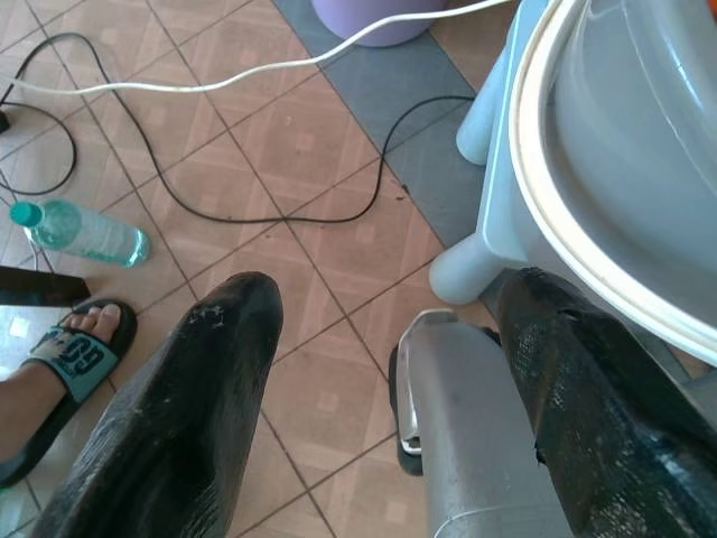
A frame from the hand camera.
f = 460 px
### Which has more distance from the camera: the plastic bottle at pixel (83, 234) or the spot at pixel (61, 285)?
The spot at pixel (61, 285).

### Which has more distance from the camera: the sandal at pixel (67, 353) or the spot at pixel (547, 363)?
The sandal at pixel (67, 353).

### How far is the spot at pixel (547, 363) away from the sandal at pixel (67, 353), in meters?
0.772 m.

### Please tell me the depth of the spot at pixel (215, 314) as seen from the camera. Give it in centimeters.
7.2 cm.

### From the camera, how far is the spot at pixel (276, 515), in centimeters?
66.8 cm.

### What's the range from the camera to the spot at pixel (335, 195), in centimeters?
73.8 cm.

